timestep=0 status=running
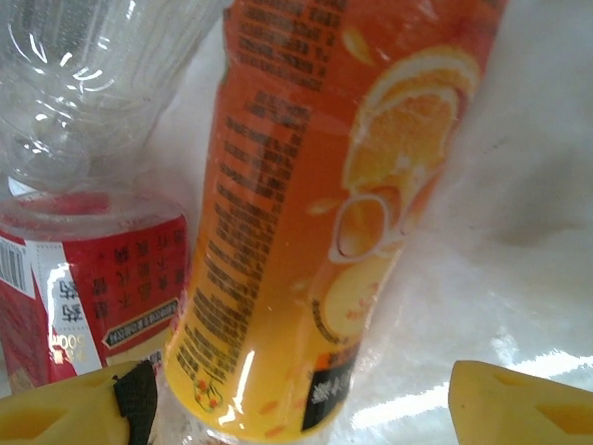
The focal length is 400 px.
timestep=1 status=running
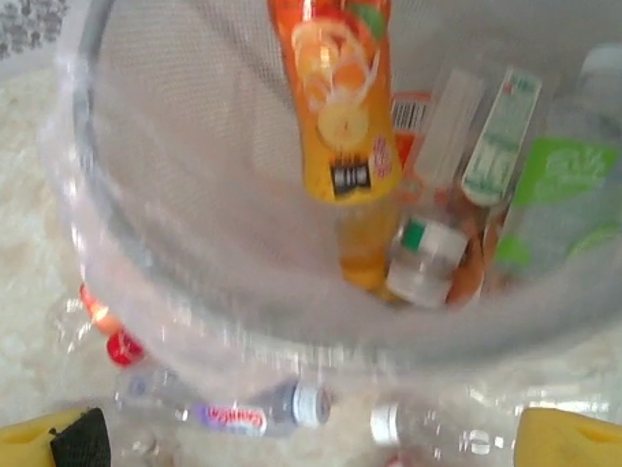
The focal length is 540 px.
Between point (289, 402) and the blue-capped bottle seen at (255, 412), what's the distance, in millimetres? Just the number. 26
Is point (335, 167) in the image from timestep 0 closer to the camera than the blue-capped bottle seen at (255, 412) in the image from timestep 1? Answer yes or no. yes
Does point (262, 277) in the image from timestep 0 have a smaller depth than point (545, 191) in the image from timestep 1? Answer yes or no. yes
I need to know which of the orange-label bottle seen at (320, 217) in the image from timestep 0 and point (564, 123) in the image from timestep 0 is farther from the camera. point (564, 123) in the image from timestep 0
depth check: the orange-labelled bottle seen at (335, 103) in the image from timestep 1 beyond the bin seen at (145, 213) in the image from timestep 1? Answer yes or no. yes
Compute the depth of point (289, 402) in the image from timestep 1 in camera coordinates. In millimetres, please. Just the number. 387
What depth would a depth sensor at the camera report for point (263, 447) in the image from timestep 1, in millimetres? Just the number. 432
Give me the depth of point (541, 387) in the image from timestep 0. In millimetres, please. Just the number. 74
